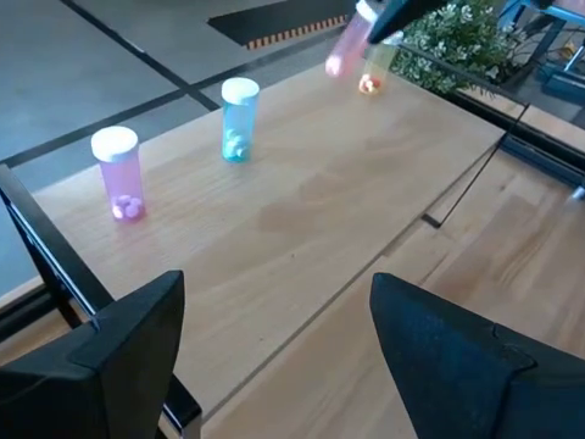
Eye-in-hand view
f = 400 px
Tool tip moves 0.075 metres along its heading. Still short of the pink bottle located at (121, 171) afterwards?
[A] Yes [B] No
[A]
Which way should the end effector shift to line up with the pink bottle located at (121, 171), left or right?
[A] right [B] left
[B]
